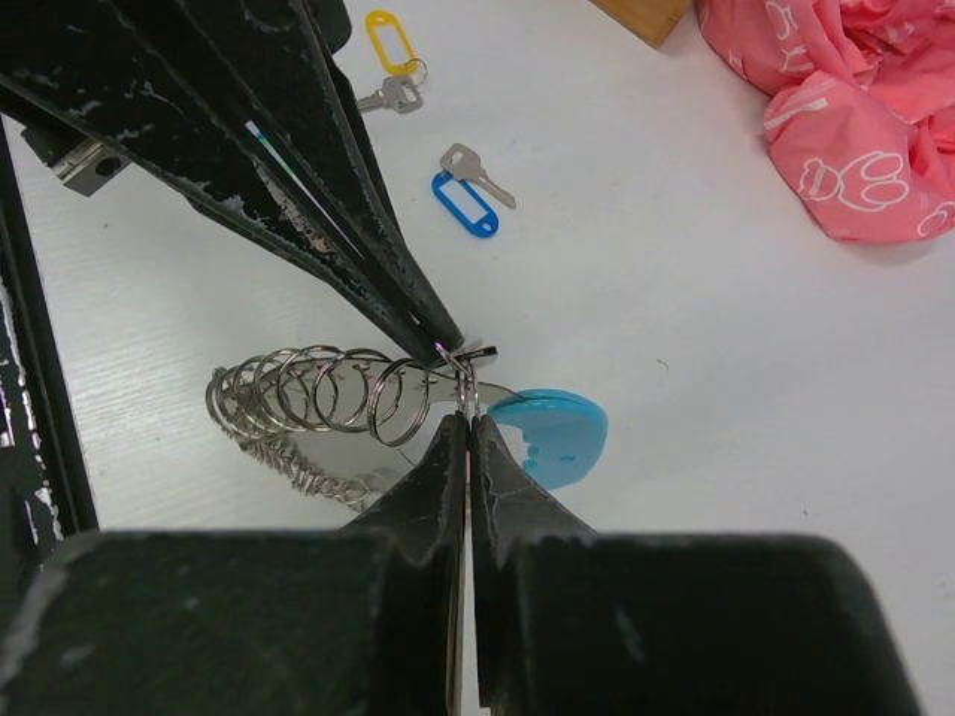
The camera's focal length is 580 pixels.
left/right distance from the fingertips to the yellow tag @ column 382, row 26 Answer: left: 2.2 inches
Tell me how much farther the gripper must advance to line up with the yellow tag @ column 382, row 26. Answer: 12.2 inches
